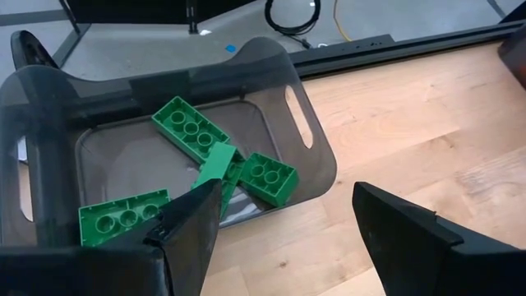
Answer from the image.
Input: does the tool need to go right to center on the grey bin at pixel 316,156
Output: yes
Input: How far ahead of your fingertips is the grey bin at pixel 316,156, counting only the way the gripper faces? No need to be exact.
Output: Roughly 10 cm.
